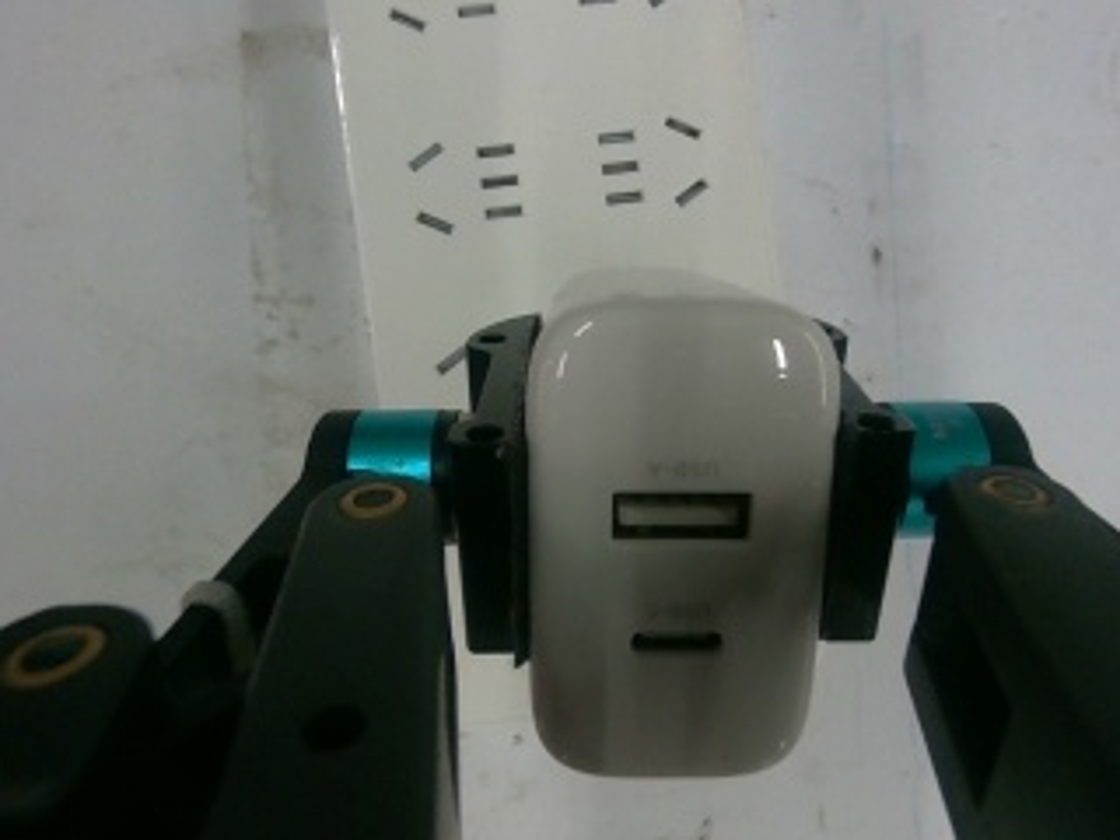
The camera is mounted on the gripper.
Under the rule 'ignore the strip unless it is the farther of it and the white charger from the lens', is the strip ignored?
A. yes
B. no
B. no
A laser rangefinder at the camera fires one pulse that strikes both the strip and the white charger. Does the reflection off the strip come back later?
A. no
B. yes
B. yes
